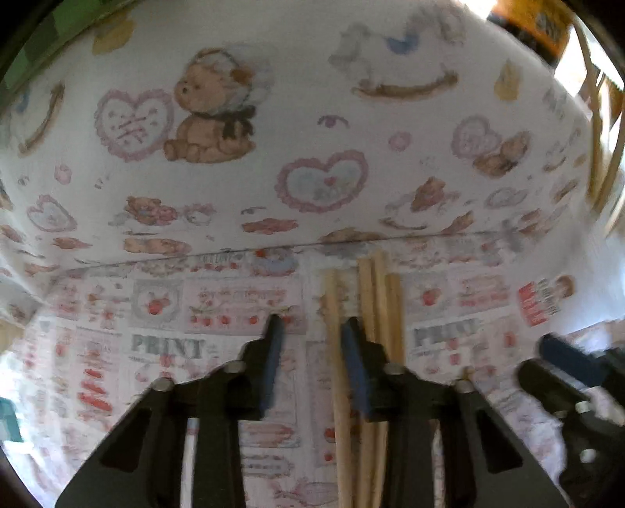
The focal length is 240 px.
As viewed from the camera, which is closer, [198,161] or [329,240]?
[198,161]

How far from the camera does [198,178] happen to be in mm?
75

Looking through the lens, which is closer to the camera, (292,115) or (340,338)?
(292,115)

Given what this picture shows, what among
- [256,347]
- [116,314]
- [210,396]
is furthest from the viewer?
[116,314]

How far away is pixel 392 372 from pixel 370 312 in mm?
57

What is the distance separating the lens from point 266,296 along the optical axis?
0.136 meters

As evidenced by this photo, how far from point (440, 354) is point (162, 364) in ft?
0.547

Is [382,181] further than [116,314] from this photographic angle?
No

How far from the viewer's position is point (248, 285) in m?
0.138

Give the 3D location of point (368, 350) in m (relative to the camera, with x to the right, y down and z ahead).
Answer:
(0.024, 0.037, 0.092)

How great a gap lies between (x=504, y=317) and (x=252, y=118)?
0.202 metres

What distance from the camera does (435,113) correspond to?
0.066 meters

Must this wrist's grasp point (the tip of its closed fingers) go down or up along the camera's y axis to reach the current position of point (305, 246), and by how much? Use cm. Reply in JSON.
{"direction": "up", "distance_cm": 4.4}

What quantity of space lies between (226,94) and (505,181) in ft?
0.485

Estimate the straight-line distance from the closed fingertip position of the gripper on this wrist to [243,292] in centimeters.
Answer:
4.3

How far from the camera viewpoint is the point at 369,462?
92 millimetres

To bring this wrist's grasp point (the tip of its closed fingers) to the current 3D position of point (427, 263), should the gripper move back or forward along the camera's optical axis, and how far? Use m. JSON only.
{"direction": "forward", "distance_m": 0.022}

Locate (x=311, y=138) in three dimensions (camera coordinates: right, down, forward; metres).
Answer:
(0.000, -0.040, 0.072)

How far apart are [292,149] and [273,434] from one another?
132 mm

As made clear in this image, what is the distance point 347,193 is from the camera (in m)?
0.101

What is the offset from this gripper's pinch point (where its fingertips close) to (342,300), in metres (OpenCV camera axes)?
(0.019, -0.012, 0.007)

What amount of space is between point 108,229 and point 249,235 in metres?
0.077

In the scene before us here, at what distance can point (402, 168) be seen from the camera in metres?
0.092

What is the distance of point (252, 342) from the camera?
9.8 centimetres

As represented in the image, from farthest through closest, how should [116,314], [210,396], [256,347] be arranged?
[116,314] → [256,347] → [210,396]

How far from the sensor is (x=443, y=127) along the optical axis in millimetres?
72

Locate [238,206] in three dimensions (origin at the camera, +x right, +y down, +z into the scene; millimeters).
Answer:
(-30, -23, 95)
